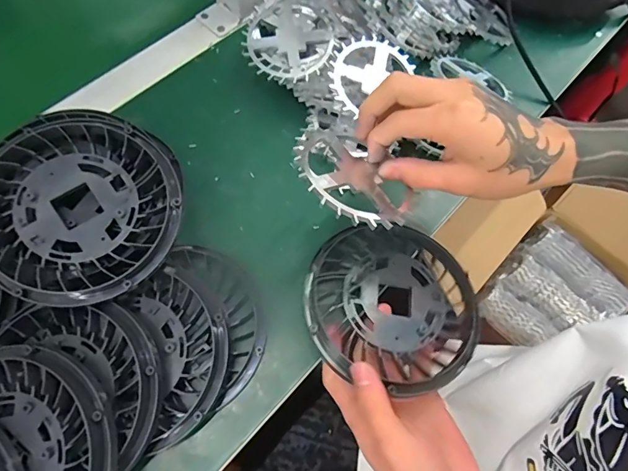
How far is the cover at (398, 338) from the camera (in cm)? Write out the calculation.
Endpoints: (303, 310), (478, 310)
Actual size ≈ 13.1 cm
Size in the image = 478 − 303 = 175 px
Focal length ≈ 440 px
Distance = focal length × actual size / size in the image = 440 × 13.1 / 175 = 32.9 cm
